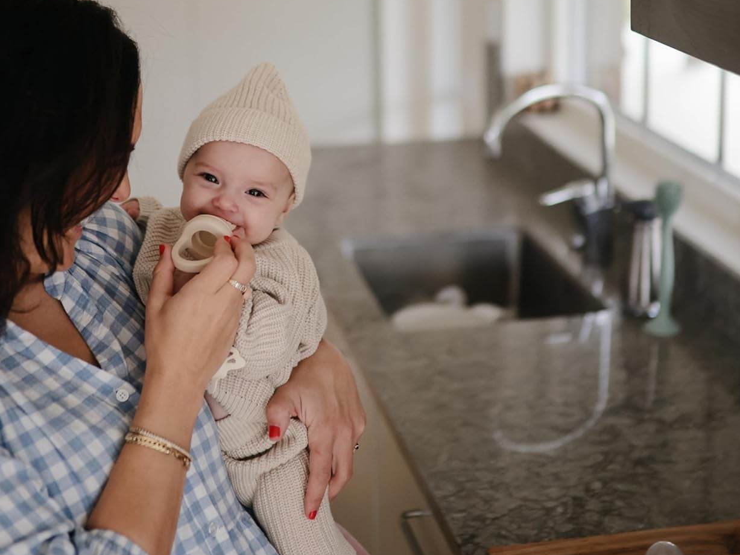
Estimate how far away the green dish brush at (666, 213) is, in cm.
205.9
